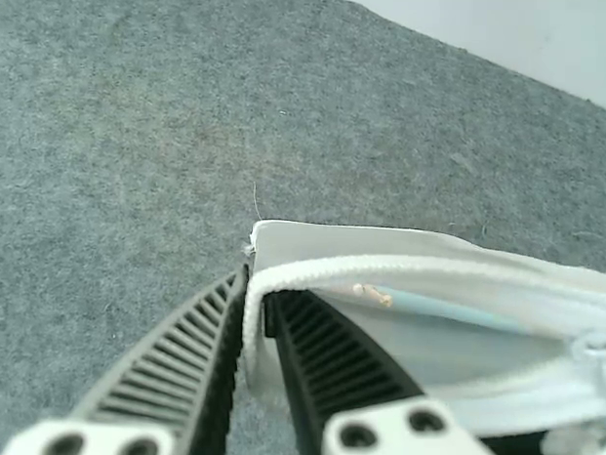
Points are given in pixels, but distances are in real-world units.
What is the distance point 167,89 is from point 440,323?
0.860 ft

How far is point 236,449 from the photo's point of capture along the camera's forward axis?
0.246 meters

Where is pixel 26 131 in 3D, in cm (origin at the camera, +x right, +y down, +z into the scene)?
(-19.0, -6.6, 30.3)

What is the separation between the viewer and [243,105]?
32.9cm

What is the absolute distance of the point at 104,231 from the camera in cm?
28.2

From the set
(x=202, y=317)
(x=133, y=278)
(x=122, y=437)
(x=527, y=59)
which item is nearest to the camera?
(x=122, y=437)

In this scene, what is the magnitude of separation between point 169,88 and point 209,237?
0.401 feet

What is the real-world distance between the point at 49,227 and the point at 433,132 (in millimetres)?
278

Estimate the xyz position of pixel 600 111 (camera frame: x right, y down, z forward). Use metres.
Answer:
(0.251, -0.097, 0.374)

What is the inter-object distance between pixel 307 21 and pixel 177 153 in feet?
0.534

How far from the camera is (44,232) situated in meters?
0.279

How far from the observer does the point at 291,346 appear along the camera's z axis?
0.104 meters

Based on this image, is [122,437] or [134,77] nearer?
[122,437]

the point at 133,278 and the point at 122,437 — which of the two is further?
the point at 133,278

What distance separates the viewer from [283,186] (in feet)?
1.009

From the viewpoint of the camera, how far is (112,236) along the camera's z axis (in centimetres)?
28.2

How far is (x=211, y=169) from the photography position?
306mm

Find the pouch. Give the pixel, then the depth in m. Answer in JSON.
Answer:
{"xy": [417, 336], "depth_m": 0.162}
